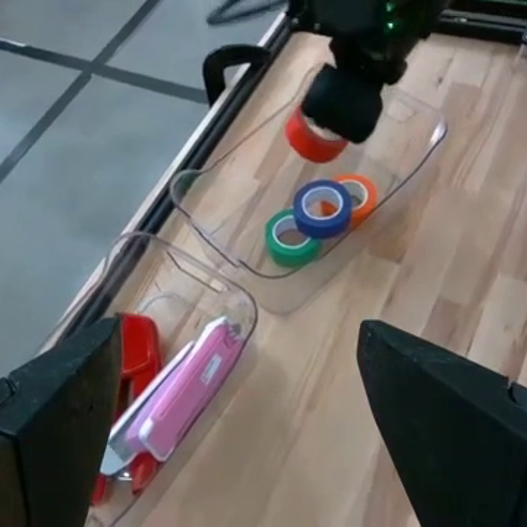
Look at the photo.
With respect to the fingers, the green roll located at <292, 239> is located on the right.
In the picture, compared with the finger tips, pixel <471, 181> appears higher.
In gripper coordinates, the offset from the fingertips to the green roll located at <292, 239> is 0.091 metres to the right, 0.095 metres down and 0.408 metres forward.
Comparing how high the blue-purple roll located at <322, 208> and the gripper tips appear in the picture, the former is higher.
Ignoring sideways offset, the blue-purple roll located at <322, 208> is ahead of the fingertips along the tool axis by 0.412 metres.
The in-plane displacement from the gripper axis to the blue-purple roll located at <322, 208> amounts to 0.123 metres to the right and 0.061 metres down.
